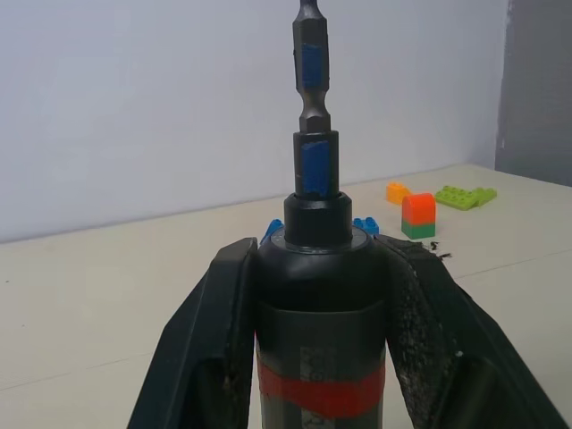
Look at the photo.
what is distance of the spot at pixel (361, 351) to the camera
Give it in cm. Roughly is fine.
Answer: That's 8 cm.
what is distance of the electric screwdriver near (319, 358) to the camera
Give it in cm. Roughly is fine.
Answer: That's 8 cm.
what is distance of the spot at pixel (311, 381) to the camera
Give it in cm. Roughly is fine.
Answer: That's 8 cm.
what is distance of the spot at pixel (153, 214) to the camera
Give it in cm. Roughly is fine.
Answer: That's 63 cm.
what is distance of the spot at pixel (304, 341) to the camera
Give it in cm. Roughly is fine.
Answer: That's 8 cm.
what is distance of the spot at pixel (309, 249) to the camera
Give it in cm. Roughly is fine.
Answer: That's 8 cm.
